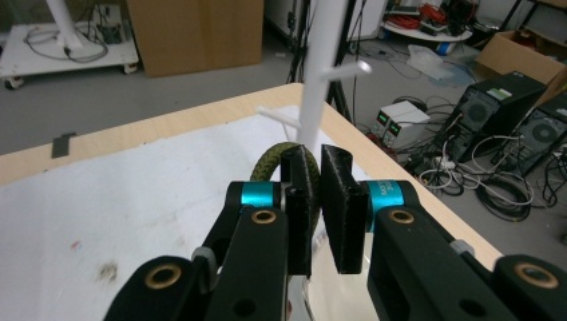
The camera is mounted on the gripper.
Let me know the depth of the point at column 121, row 74. In inches, please. Just the number.
=> 67.4
In terms of distance from the camera, does the point at column 265, row 123 exceed the point at column 306, row 139? Yes or no?
=> yes
Which of the point at column 100, row 14 and the point at column 532, row 290 is the camera farther from?
=> point at column 100, row 14
What's the distance from my viewpoint to the point at column 355, row 82 in inches? Just the number.
=> 77.7
What depth does the camera see the point at column 78, row 218 at in inches? Just the number.
=> 12.7
The point at column 532, row 290 and the point at column 121, row 74: distance in inches? Just the number.
=> 79.3
